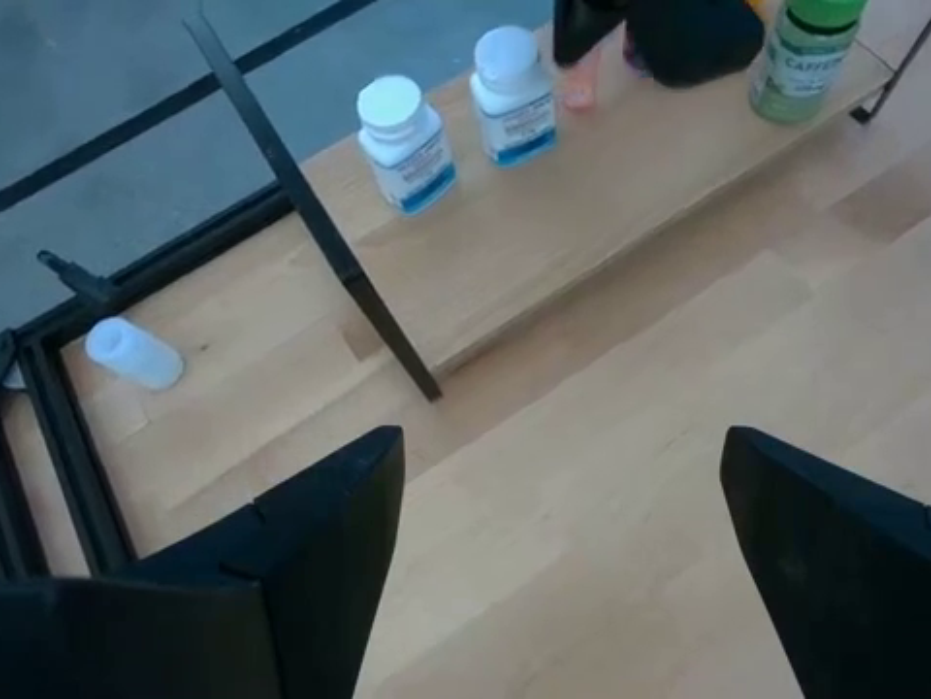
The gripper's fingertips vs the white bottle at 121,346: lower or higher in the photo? lower
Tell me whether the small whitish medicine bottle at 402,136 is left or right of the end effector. left
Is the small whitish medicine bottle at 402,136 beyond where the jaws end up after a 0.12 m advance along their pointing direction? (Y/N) Y
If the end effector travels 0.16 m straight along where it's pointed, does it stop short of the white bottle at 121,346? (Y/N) Y
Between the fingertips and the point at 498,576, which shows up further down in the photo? the point at 498,576
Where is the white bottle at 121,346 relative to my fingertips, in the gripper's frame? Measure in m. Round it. left by 0.26, down by 0.08, forward by 0.29
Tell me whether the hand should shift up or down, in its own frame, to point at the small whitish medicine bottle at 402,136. up
